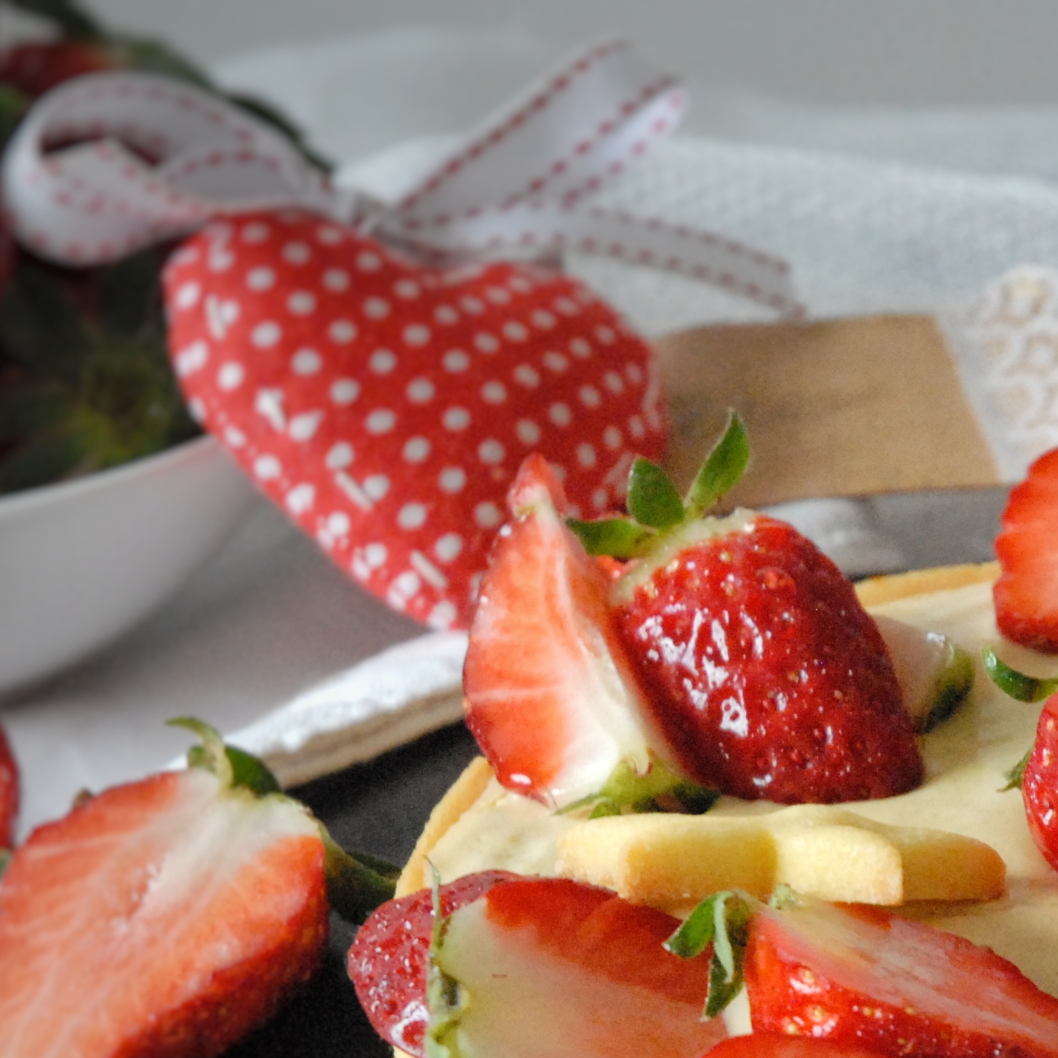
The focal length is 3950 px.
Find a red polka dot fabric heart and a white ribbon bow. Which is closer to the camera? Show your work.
Red polka dot fabric heart: pixel (404, 394), depth ~ 47.9 cm
White ribbon bow: pixel (462, 207), depth ~ 53.1 cm
Depths: 47.9 < 53.1
Closer: red polka dot fabric heart
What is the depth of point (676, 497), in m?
0.395
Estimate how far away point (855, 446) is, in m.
0.535
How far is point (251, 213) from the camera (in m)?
0.494
